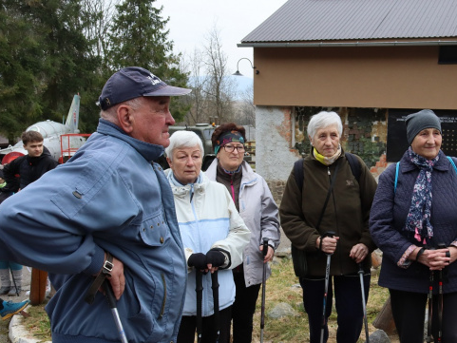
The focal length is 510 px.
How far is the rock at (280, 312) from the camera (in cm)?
527.0
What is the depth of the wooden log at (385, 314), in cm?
440.2
